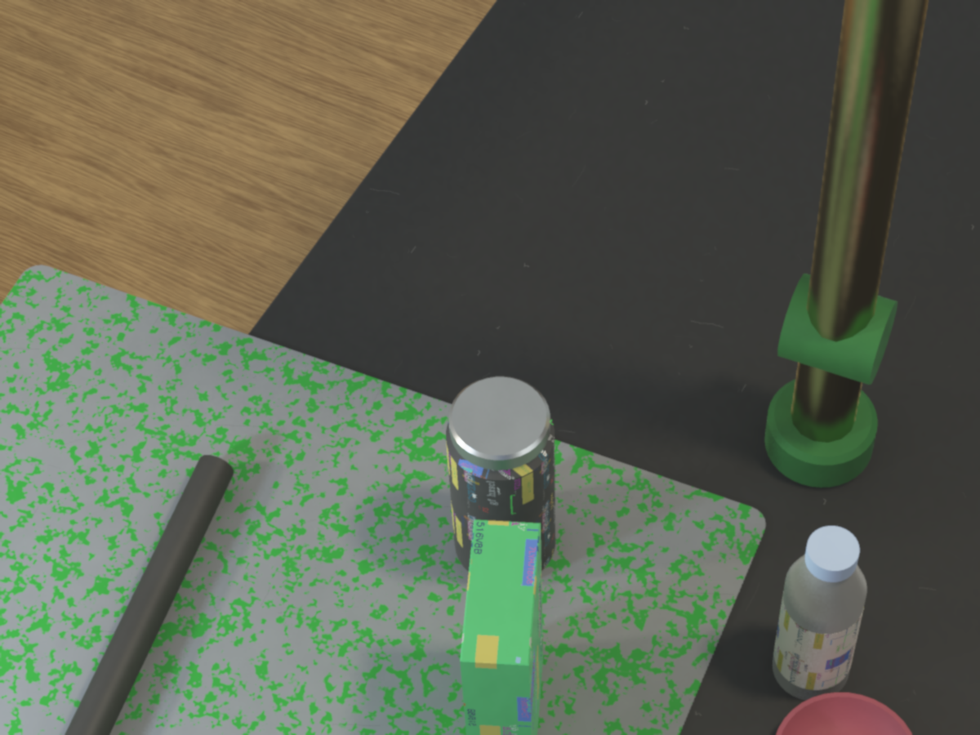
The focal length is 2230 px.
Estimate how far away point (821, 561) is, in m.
1.28
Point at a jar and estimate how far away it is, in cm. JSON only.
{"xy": [501, 461], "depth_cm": 131.5}
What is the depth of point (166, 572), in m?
1.42
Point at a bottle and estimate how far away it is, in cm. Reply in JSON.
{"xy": [820, 616], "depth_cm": 130.2}
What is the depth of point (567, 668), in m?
1.40
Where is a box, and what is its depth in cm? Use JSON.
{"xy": [503, 630], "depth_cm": 123.4}
